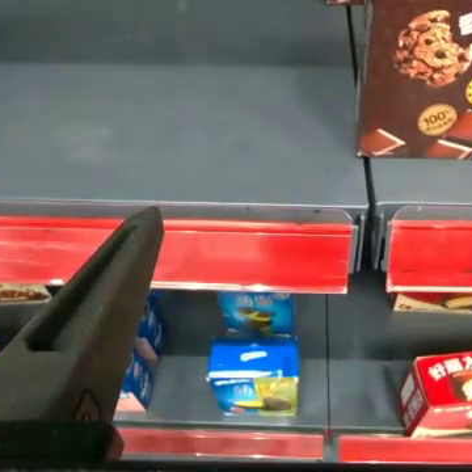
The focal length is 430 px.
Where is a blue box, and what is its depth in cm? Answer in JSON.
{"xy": [253, 365], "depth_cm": 45.2}
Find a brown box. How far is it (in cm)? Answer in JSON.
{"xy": [463, 54], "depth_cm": 20.5}
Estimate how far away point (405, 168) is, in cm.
24.4
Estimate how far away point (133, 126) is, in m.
0.272
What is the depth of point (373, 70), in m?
0.213
